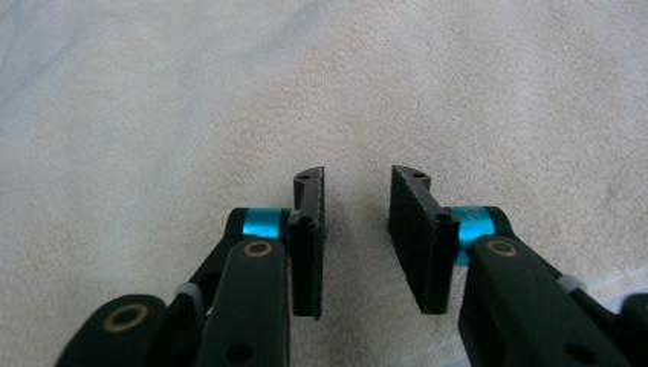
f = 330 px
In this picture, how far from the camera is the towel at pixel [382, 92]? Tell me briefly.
About 17.4 centimeters from the camera.
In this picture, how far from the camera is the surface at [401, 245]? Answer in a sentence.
The depth is 10.2 centimeters.
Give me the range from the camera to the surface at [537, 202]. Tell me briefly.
14.4 centimeters from the camera.
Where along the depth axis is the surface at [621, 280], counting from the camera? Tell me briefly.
12.7 centimeters.
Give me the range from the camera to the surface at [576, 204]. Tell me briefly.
Approximately 14.0 centimeters.
